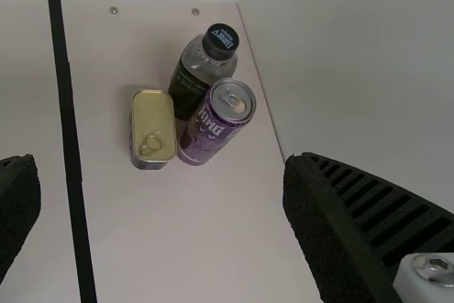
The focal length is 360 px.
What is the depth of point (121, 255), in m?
0.45
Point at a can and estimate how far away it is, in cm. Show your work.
Pixel: (227, 109)
Edge pixels: (199, 108), (230, 139)
Size in the image = √((230 - 199)² + (139 - 108)²) = 44 px
True size ≈ 5.0 cm
Depth = focal length × true size / size in the image = 360 × 5.0 / 44 = 40.9 cm
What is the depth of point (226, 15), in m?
0.64
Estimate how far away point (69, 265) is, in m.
0.42
